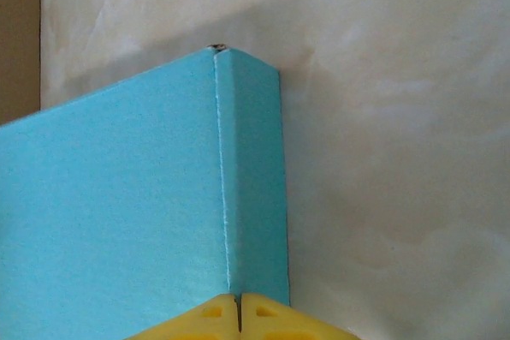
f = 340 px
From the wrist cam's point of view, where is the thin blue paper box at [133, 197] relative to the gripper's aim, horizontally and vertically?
left: 0.036 m, up: 0.019 m

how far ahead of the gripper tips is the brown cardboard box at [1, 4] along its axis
0.217 m

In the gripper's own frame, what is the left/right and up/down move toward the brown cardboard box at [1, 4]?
left: 0.178 m, up: 0.086 m

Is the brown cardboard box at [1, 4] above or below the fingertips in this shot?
above

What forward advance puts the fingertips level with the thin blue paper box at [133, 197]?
0.032 m

